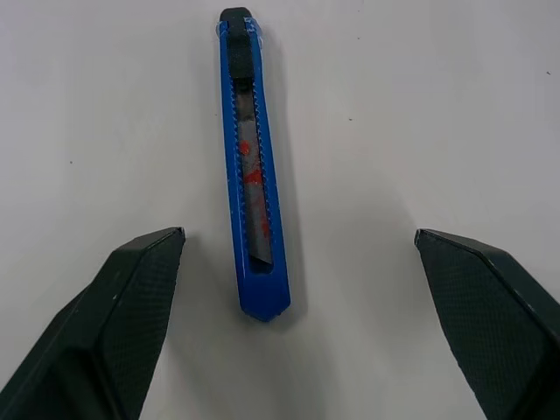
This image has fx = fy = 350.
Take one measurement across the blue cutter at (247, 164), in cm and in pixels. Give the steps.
Actual span ≈ 1.5 cm
Opposite edges: (227, 167), (273, 162)
Span in the image = √((273 - 227)² + (167 - 162)²) = 46 px
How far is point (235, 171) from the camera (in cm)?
10.9
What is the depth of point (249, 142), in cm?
11.4
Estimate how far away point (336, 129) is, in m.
0.120
